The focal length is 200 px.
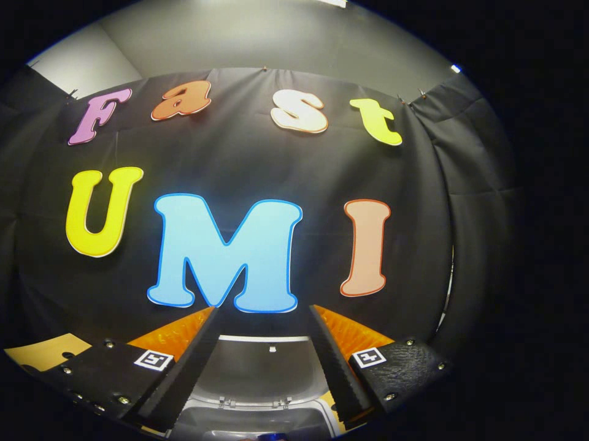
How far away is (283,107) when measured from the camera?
531 millimetres

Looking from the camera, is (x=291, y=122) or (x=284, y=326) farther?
(x=291, y=122)

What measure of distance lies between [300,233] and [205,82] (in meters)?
0.70

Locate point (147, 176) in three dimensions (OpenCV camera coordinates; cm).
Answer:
(-37.5, -13.6, 39.4)

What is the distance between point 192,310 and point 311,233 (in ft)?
1.15

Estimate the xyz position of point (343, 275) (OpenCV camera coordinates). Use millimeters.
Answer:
(127, 155, 464)

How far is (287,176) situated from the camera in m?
0.48

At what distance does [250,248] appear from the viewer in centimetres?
41.5

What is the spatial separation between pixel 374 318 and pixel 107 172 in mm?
917

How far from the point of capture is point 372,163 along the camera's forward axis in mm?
550

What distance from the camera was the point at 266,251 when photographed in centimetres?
42.3

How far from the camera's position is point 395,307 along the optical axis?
1.599 ft

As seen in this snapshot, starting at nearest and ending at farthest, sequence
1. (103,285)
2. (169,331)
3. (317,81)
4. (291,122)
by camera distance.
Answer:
(169,331)
(103,285)
(291,122)
(317,81)

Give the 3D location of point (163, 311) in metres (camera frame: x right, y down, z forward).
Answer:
(-0.302, 0.249, 0.341)

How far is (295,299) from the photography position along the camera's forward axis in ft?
1.37

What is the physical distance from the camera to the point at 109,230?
1.088 ft

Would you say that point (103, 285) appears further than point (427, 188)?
No

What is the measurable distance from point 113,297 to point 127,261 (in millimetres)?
135

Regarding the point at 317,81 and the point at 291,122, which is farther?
the point at 317,81

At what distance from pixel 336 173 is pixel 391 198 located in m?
0.20

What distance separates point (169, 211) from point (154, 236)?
80mm

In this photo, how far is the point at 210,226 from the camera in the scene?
15.97 inches

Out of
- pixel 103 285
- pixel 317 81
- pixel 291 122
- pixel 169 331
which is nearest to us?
pixel 169 331
